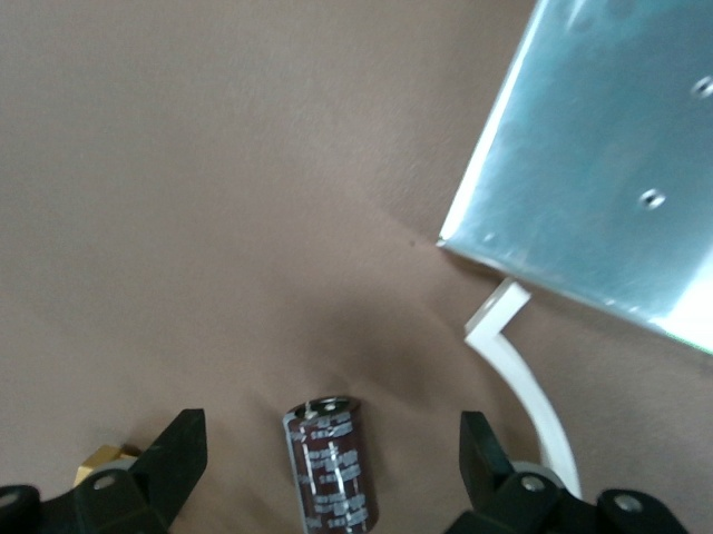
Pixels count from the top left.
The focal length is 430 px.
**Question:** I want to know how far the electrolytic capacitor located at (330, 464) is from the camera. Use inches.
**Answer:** The camera is 6.3 in from the electrolytic capacitor located at (330, 464).

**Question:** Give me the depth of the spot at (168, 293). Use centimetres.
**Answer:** Estimated at 19.1 cm.

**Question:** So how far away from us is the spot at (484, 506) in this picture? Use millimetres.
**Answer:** 92 mm.

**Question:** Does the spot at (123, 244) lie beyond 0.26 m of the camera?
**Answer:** no

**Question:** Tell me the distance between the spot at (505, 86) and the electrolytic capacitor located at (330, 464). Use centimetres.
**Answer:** roughly 14.3 cm

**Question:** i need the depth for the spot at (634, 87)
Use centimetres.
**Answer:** 12.3 cm.

